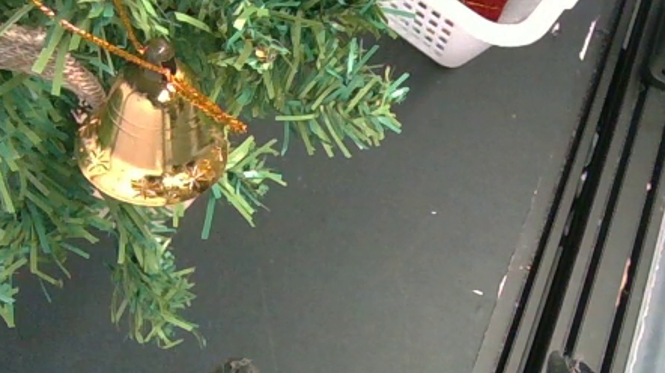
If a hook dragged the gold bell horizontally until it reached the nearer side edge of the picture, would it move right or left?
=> left
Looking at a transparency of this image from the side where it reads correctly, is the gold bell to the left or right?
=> left
